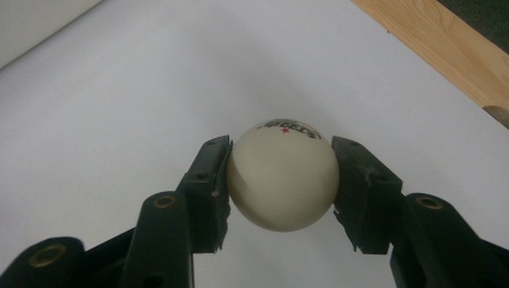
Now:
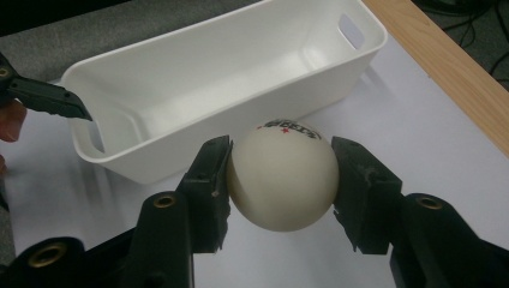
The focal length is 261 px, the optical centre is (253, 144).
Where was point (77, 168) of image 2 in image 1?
out of view
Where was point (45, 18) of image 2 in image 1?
out of view
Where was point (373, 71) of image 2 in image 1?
out of view
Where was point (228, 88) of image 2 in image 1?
out of view
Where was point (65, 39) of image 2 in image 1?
out of view
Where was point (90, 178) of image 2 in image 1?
out of view
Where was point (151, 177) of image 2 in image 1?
out of view
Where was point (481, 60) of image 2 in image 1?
out of view
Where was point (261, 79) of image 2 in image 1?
out of view
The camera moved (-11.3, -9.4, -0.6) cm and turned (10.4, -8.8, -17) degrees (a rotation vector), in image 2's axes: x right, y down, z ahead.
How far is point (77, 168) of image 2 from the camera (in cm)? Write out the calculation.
Match in image 1: out of view, so can't triangulate
Depth ~ 28.2 cm
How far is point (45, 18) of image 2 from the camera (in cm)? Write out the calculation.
Match in image 1: out of view, so can't triangulate
Depth ~ 103.4 cm
